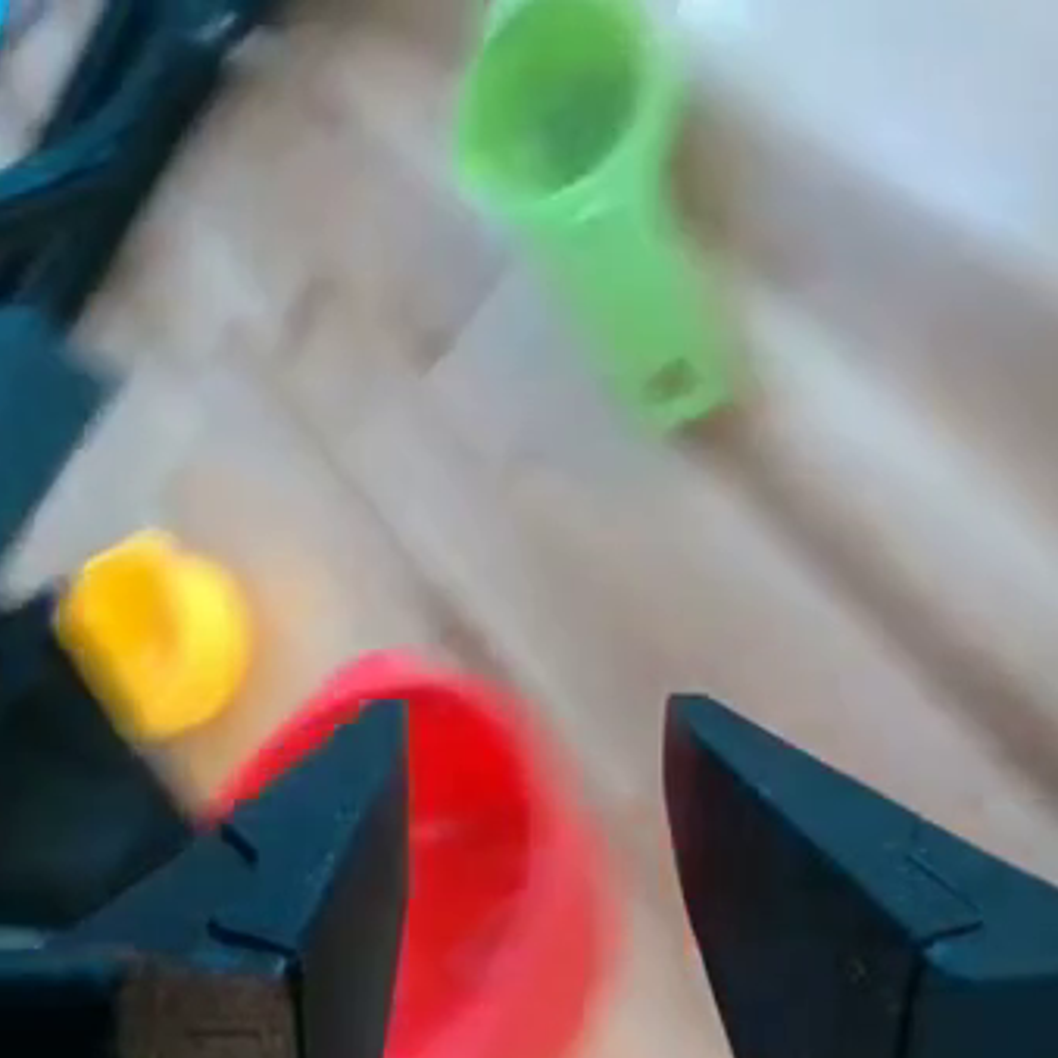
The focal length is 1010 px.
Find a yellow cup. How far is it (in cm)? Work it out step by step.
Location: (154, 625)
Edge pixels: (110, 550), (211, 715)
Size in the image = sqrt((211 - 110)^2 + (715 - 550)^2) = 193 px
True size ≈ 7.3 cm
Distance from the camera = focal length * true size / size in the image = 1010 * 7.3 / 193 = 38.2 cm
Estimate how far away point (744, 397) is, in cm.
28.3
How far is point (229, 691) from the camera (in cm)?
39.1
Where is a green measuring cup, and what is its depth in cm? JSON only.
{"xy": [575, 79], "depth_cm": 31.1}
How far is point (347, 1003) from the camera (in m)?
0.07
